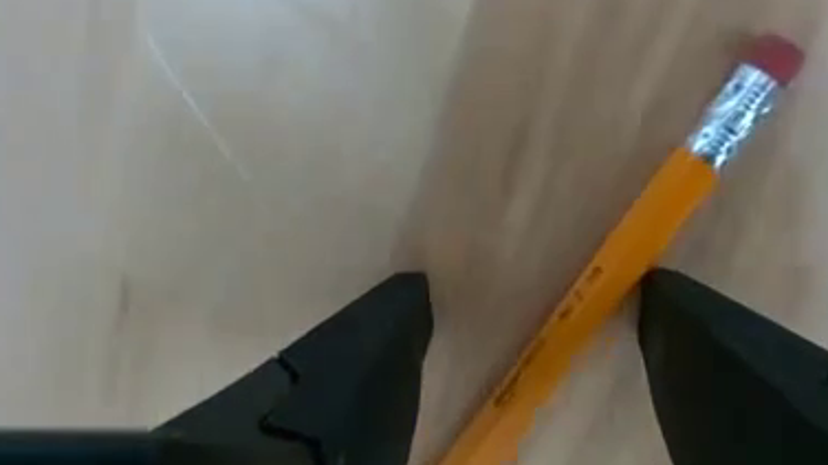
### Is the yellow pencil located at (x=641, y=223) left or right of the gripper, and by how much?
1.4 centimetres to the right

